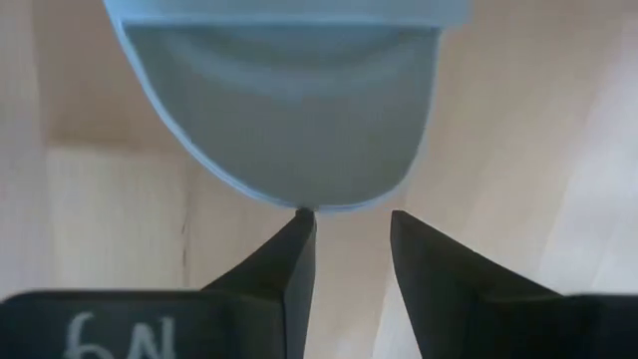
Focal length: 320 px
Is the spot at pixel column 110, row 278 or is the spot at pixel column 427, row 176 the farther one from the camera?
The spot at pixel column 427, row 176
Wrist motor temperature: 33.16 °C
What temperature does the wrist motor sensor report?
33.16 °C
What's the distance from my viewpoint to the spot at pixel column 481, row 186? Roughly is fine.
6 inches
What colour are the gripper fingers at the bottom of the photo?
The gripper fingers are black.
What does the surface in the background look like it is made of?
Pale, wood-like planks
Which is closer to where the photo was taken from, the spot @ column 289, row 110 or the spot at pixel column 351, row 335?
The spot @ column 289, row 110
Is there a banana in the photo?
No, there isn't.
